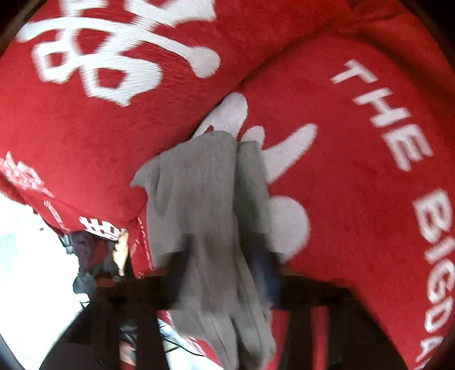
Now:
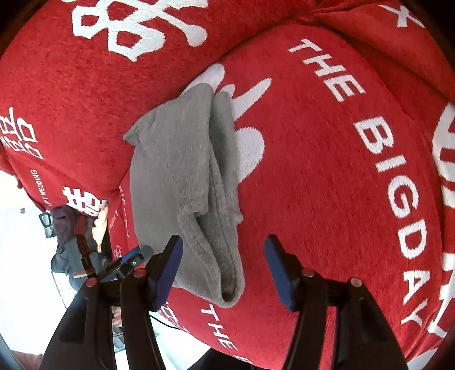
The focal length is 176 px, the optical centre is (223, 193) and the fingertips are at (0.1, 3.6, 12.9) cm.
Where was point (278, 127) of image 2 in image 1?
[326, 201]
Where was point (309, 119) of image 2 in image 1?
[365, 196]
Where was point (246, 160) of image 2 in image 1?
[285, 243]
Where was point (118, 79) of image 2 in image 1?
[111, 128]
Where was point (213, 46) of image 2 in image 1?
[230, 73]
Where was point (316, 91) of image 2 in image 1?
[374, 152]
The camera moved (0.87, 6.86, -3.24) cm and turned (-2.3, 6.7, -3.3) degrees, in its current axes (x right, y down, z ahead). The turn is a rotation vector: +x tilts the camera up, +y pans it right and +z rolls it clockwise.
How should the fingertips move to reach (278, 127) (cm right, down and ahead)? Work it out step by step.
In image 1: (326, 201)
Lens distortion: too large to triangulate
Depth ≈ 14.8 cm
Right of the camera ≈ 5.1 cm
Down from the camera ≈ -6.1 cm
Offset = (right, down, depth) - fingertips = (5.1, -6.1, 14.8) - (0.1, 3.6, 12.9) = (5.0, -9.7, 1.9) cm
Between the fingers? no
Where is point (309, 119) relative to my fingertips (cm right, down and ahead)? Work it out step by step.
In image 1: (365, 196)
Lens distortion: too large to triangulate
Depth ≈ 12.8 cm
Right of the camera ≈ 7.5 cm
Down from the camera ≈ -6.4 cm
Offset = (right, down, depth) - fingertips = (7.5, -6.4, 12.8) - (0.1, 3.6, 12.9) = (7.4, -10.0, -0.1) cm
Between the fingers? no
